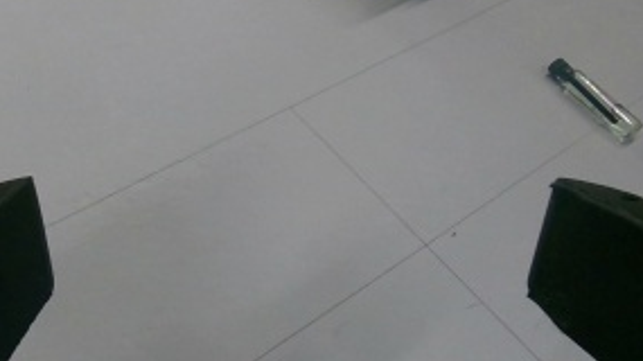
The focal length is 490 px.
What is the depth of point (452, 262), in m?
0.19
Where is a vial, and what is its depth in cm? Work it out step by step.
Location: (594, 100)
Edge pixels: (556, 62), (633, 135)
Size in the image = √((633 - 556)² + (135 - 62)²) = 106 px
Real size ≈ 5.1 cm
Depth = focal length × real size / size in the image = 490 × 5.1 / 106 = 23.6 cm
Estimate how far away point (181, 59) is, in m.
0.25
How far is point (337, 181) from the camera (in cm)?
21.3
